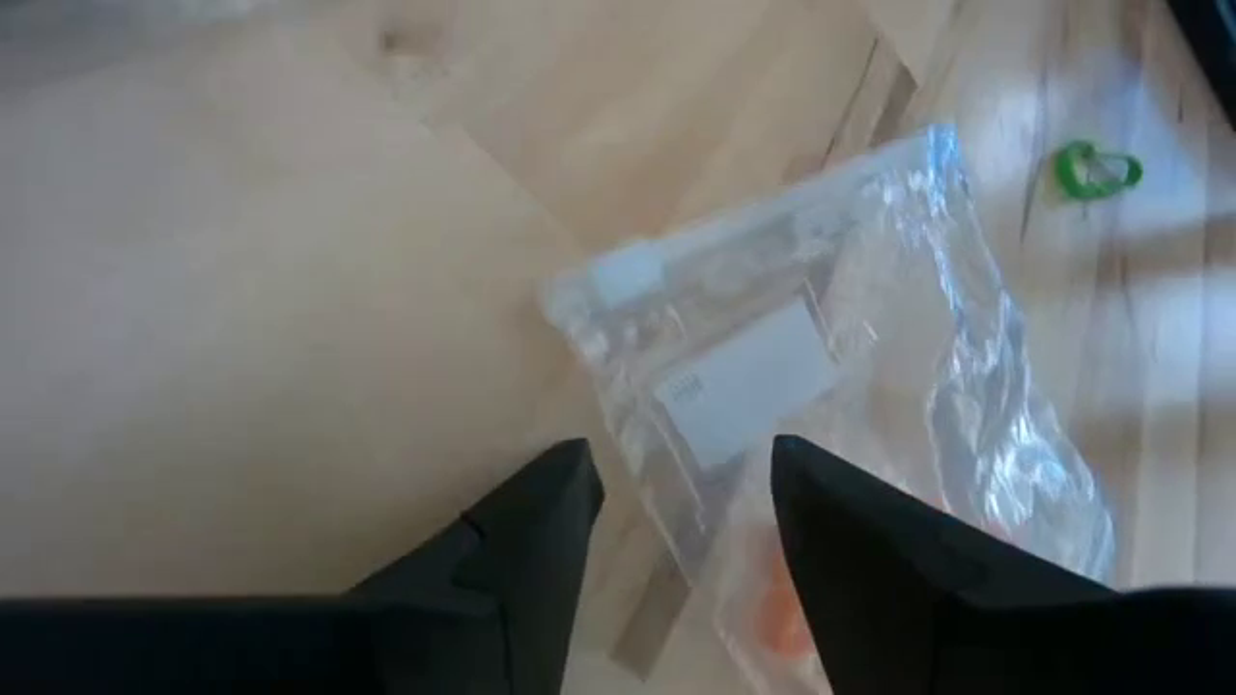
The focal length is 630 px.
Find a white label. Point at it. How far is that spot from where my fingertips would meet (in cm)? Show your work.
Where the fingertips would meet: at (681, 463), depth ≈ 11.0 cm
White label: at (765, 373), depth ≈ 13.0 cm
Forward = object depth - fingertip depth = 13.0 - 11.0 = 2.0 cm
Right of the fingertips ≈ 1.9 cm
Down from the fingertips ≈ -1.5 cm
Total distance = √(forward² + right² + down²) = √(2.0² + 1.9² + (-1.5)²) = 3.1 cm
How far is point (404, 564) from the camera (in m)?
0.06
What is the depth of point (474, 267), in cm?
9.8
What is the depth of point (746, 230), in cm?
13.5
